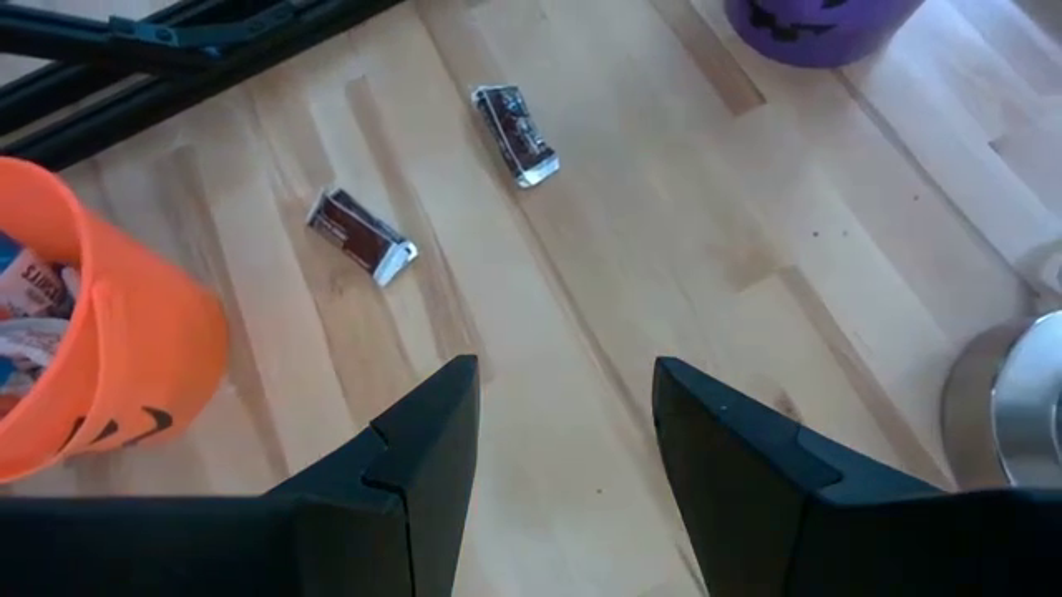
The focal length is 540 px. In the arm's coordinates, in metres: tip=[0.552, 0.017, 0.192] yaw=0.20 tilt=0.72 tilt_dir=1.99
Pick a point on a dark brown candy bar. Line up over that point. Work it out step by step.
Dark brown candy bar: at (528, 156)
Going straight down, the gripper lands at: (615, 451)
Error right in the image ≈ -0.044 m
Error up in the image ≈ 0.173 m
Image right, in the arm's axes = (cos(yaw), sin(yaw)) = (cos(0.20), sin(0.20)) = (0.980, 0.199)
Image up, in the arm's axes = (-sin(yaw), cos(yaw)) = (-0.199, 0.980)
Move = error right * image right + error up * image up = -0.044 * (0.980, 0.199) + 0.173 * (-0.199, 0.980) = (-0.078, 0.161) m
New position = tip + move = (0.552, 0.017) + (-0.078, 0.161) = (0.474, 0.178) m
Length of the move = sqrt((-0.078)^2 + 0.161^2) = 0.179 m
Already lined up (within 0.02 m)? 0.179 >= 0.02, so no
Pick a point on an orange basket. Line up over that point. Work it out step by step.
Orange basket: at (126, 383)
Going straight down, the gripper lands at: (615, 451)
Error right in the image ≈ -0.217 m
Error up in the image ≈ 0.025 m
Image right, in the arm's axes = (cos(yaw), sin(yaw)) = (cos(0.20), sin(0.20)) = (0.980, 0.199)
Image up, in the arm's axes = (-sin(yaw), cos(yaw)) = (-0.199, 0.980)
Move = error right * image right + error up * image up = -0.217 * (0.980, 0.199) + 0.025 * (-0.199, 0.980) = (-0.218, -0.019) m
New position = tip + move = (0.552, 0.017) + (-0.218, -0.019) = (0.334, -0.002) m
Length of the move = sqrt((-0.218)^2 + (-0.019)^2) = 0.219 m
Already lined up (within 0.02 m)? 0.219 >= 0.02, so no
